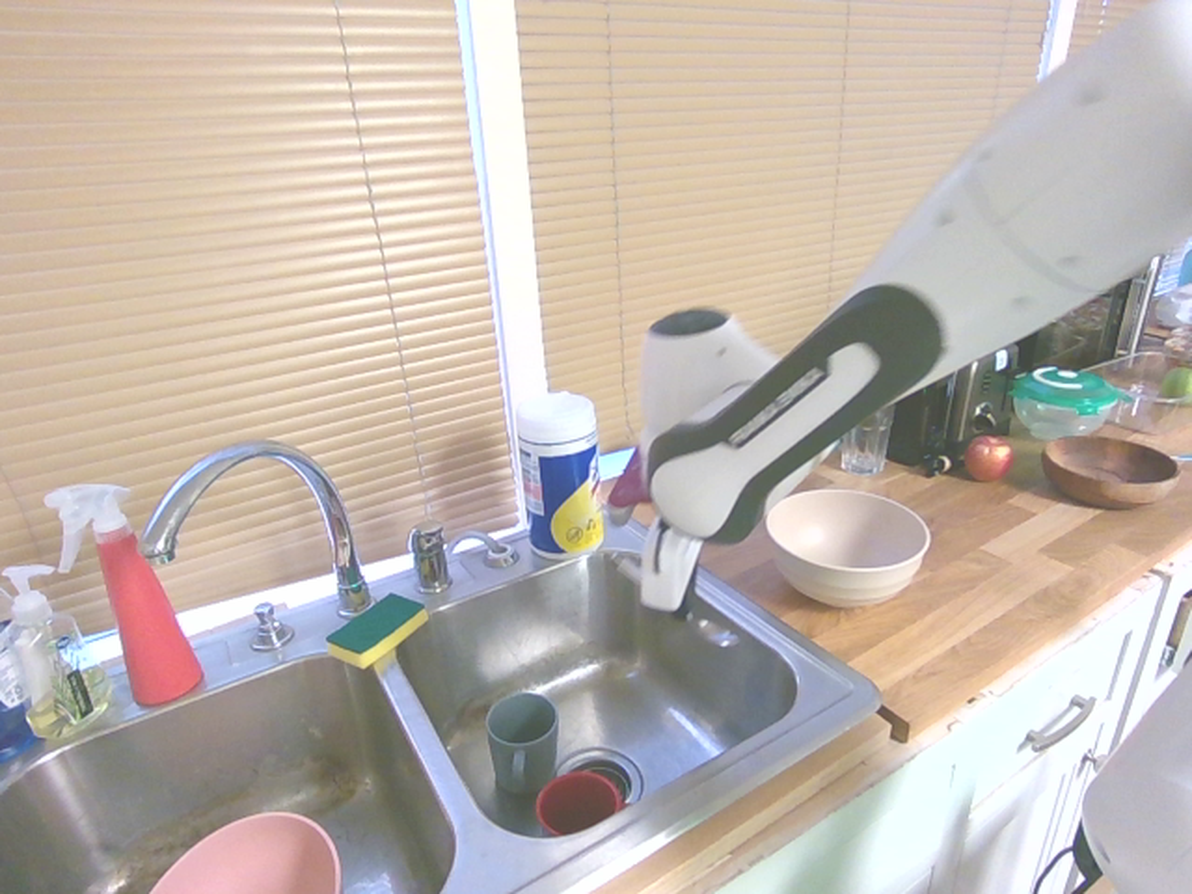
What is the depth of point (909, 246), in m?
0.437
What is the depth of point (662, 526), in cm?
66.0
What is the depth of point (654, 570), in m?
0.665
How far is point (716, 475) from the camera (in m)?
0.529
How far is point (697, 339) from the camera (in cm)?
60.9
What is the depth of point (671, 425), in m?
0.645
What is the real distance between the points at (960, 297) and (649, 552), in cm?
34.7
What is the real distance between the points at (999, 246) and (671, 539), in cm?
36.3
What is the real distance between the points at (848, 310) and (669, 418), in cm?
21.8
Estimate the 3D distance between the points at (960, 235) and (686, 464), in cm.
23.0
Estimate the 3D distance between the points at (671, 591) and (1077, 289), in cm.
39.8
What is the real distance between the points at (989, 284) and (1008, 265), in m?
0.013
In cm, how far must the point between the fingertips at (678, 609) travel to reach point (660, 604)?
14.8
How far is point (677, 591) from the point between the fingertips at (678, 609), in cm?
14.9
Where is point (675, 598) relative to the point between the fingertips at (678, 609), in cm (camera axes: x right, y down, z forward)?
-2.0, -4.2, -14.3
